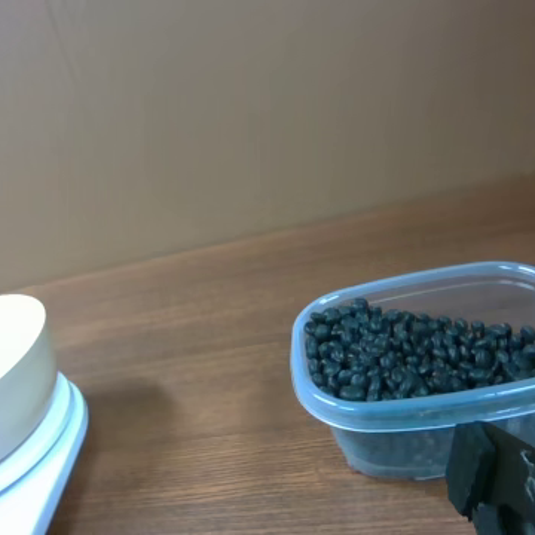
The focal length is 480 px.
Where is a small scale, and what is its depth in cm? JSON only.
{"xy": [31, 476], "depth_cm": 32.2}
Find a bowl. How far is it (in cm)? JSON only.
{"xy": [391, 433], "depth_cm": 23.8}
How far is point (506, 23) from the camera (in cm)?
50.5
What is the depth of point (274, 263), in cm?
54.9
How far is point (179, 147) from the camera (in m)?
0.591
